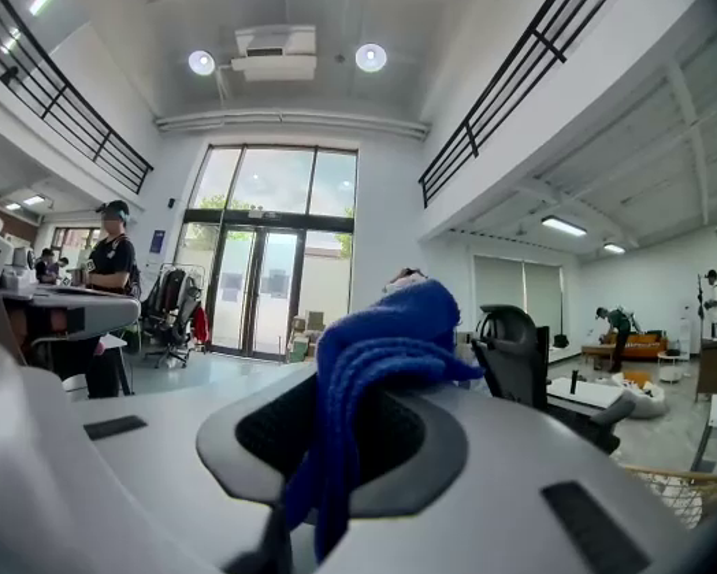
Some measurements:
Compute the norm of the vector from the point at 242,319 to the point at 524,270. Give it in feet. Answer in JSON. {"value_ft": 19.3}
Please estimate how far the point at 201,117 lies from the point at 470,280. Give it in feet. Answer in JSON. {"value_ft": 21.0}
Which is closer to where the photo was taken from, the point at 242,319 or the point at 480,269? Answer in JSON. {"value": "point at 242,319"}
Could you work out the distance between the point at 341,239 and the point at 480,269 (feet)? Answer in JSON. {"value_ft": 9.3}
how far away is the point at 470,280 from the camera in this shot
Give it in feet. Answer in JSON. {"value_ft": 12.2}
